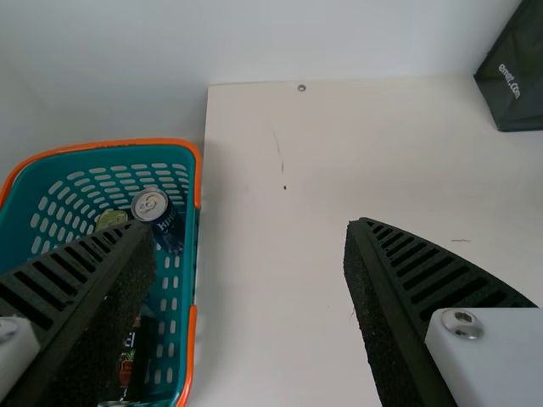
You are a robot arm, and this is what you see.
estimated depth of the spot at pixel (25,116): 23 inches
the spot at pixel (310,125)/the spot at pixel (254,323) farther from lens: the spot at pixel (310,125)
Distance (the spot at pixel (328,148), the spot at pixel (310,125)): 2 inches
